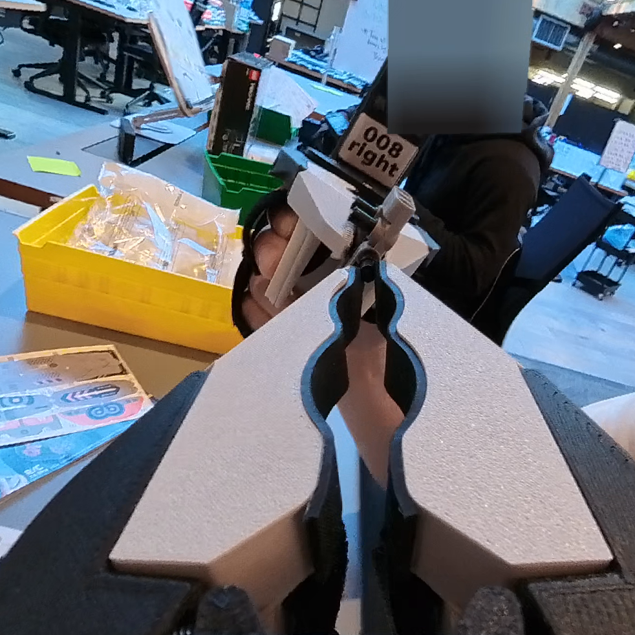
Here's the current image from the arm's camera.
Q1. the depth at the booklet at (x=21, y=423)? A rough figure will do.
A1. About 50 centimetres

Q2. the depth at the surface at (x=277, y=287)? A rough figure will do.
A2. About 22 centimetres

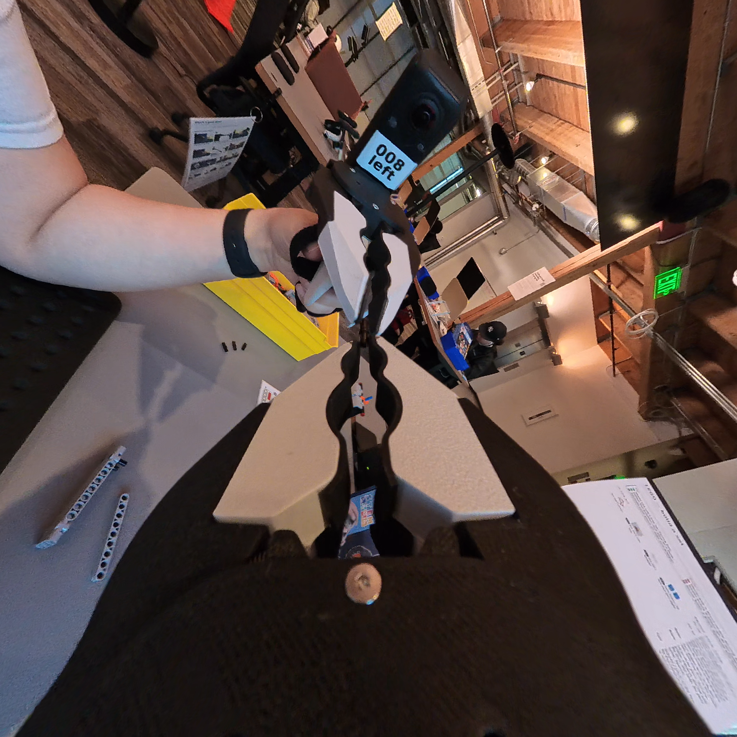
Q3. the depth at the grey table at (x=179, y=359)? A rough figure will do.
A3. About 43 centimetres

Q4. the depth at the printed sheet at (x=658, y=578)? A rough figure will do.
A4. About 45 centimetres

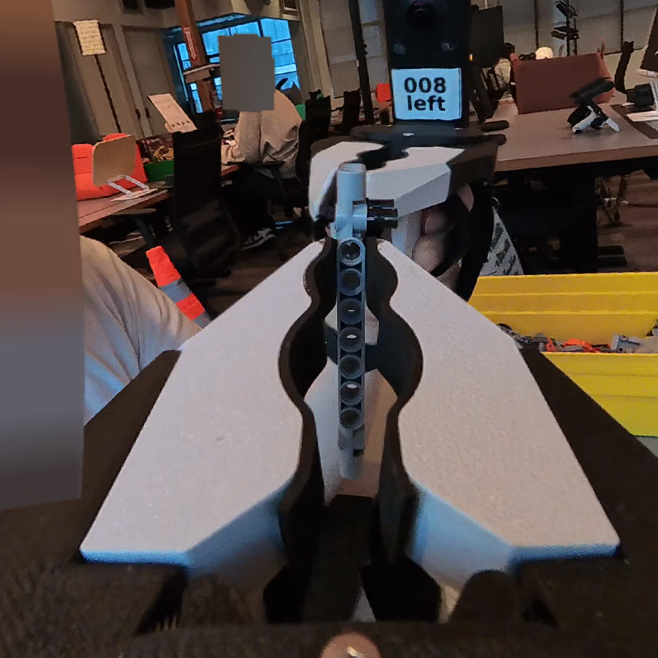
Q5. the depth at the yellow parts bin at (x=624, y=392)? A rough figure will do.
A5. About 53 centimetres

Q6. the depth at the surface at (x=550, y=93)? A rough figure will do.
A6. About 254 centimetres

